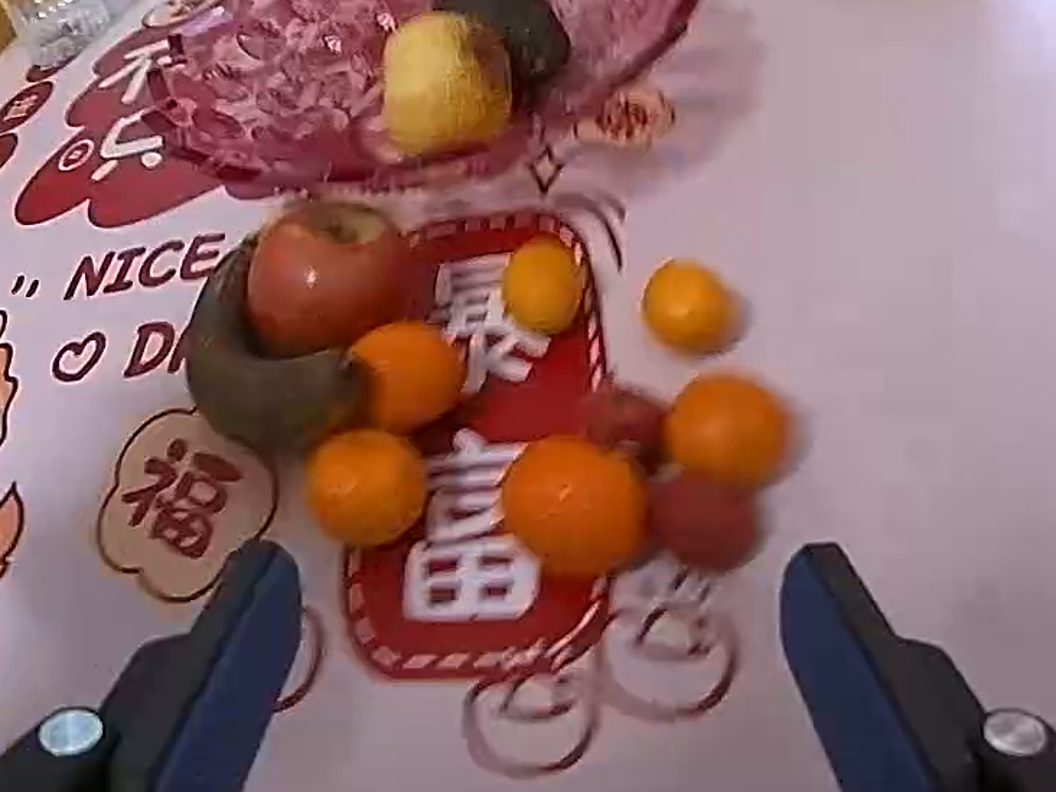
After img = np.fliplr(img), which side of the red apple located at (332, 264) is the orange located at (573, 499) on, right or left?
Left.
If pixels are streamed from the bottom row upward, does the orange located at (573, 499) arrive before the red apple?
Yes.
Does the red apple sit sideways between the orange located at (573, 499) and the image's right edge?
No.
